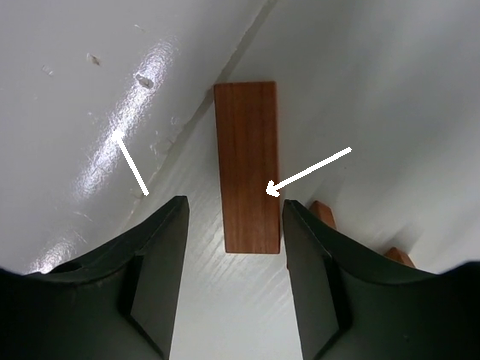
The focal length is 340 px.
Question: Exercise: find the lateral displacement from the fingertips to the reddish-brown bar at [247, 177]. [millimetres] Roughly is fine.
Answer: Right 7 millimetres

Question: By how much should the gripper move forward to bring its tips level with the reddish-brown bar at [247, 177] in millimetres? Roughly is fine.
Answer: 22 millimetres

